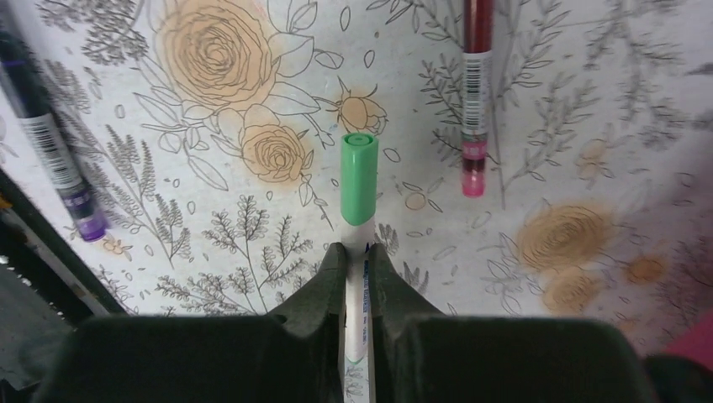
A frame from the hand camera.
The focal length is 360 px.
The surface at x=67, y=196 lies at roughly 5.9in from the camera.
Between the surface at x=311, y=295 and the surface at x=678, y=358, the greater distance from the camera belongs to the surface at x=678, y=358.
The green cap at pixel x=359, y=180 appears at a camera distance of 4.7in.
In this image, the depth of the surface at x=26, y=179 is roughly 6.1in.
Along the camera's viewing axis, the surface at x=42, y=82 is 5.2in out.
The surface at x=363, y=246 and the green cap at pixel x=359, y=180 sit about 1.0in from each other.
